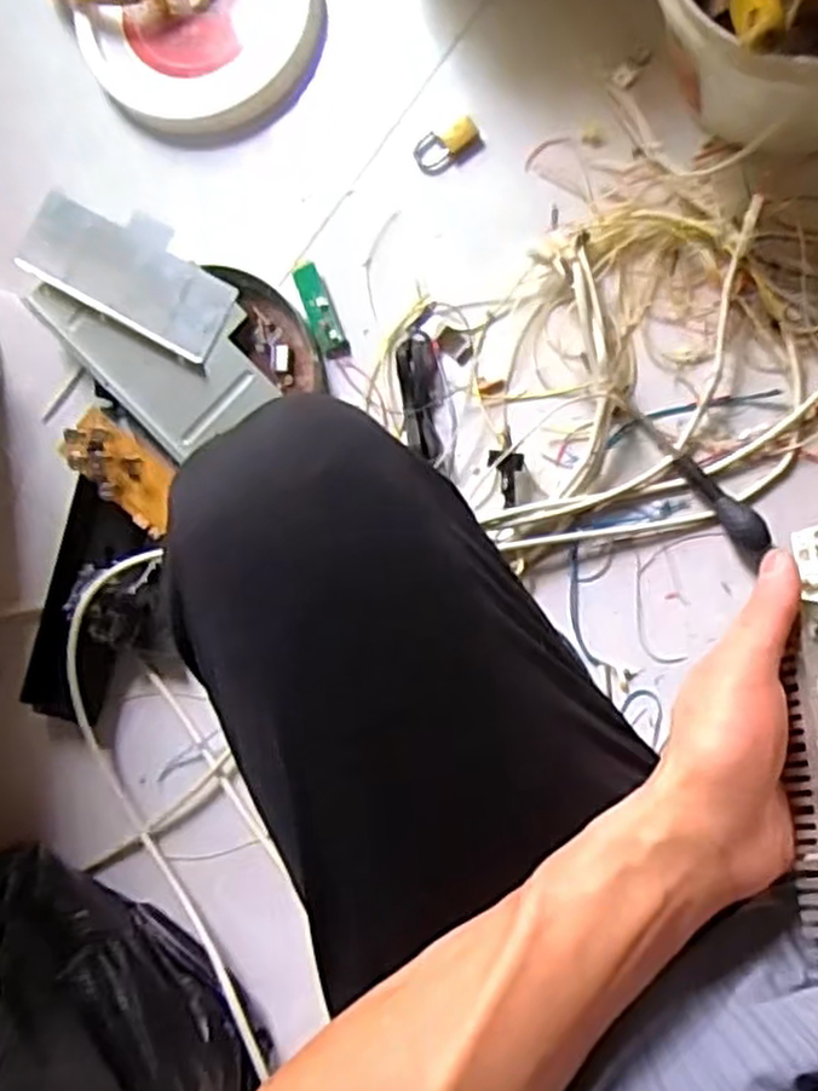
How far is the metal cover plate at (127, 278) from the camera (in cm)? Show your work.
Opposite edges: (34, 217), (235, 326)
Physical size ~ 20.5 cm
Size in pixels = sqrt((235 - 34)**2 + (326 - 217)**2) = 229 px
Focal length ~ 880 px
Distance from the camera = focal length * physical size / size in pixels = 880 * 20.5 / 229 = 78.8 cm
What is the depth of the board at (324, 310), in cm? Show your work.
Opposite edges: (301, 263), (338, 358)
Physical size ~ 9.2 cm
Size in pixels = sqrt((338 - 301)**2 + (358 - 263)**2) = 102 px
Distance from the camera = focal length * physical size / size in pixels = 880 * 9.2 / 102 = 79.4 cm
